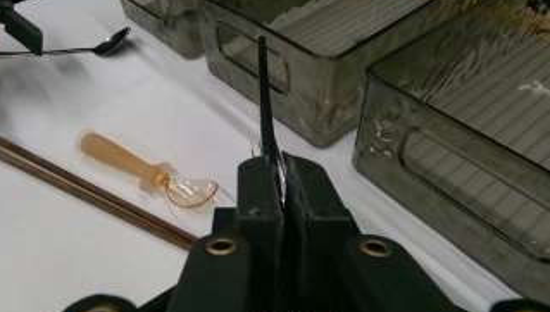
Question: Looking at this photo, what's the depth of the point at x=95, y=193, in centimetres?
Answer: Approx. 25.2 cm

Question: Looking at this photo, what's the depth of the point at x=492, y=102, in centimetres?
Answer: Approx. 29.4 cm

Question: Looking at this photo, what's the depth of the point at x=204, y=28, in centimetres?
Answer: Approx. 30.7 cm

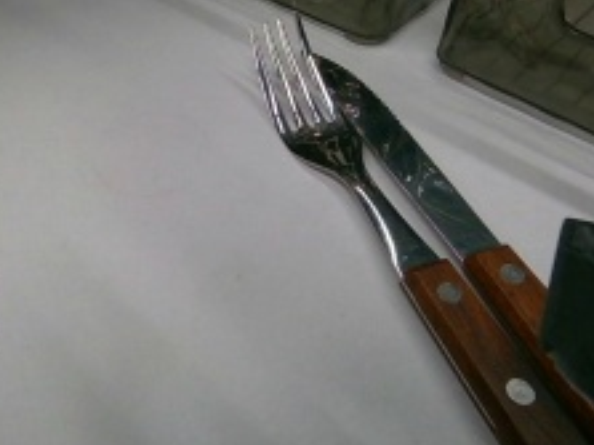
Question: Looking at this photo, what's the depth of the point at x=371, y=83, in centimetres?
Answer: Approx. 21.6 cm

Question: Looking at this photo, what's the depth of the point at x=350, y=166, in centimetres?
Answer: Approx. 18.4 cm

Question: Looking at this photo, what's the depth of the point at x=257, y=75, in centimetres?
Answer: Approx. 21.5 cm

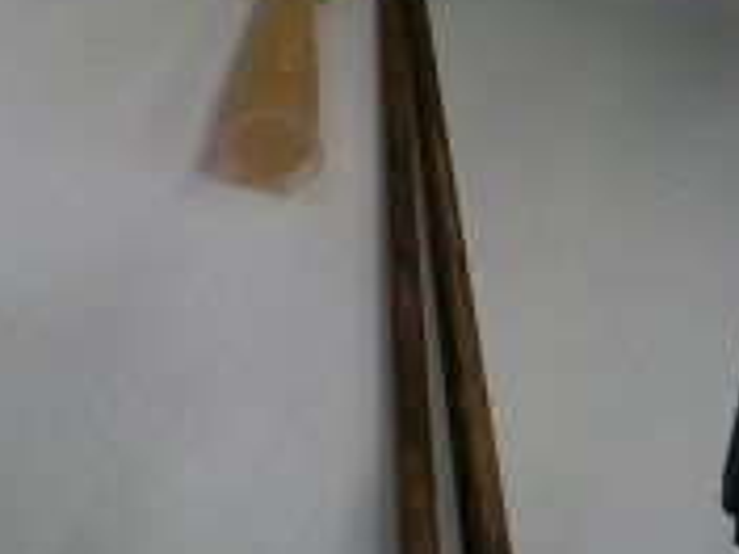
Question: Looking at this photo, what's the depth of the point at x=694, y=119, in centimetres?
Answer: Approx. 25.1 cm

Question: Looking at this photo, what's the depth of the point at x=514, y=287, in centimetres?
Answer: Approx. 19.3 cm

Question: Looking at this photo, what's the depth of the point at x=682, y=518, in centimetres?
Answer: Approx. 16.8 cm

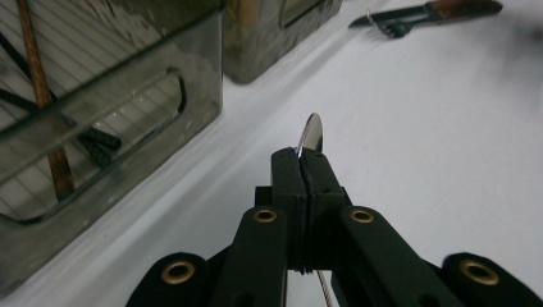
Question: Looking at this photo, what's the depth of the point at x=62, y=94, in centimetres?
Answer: Approx. 17.8 cm

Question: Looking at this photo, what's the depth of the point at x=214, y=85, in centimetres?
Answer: Approx. 15.9 cm

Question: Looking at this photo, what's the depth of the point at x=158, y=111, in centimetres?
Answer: Approx. 18.2 cm

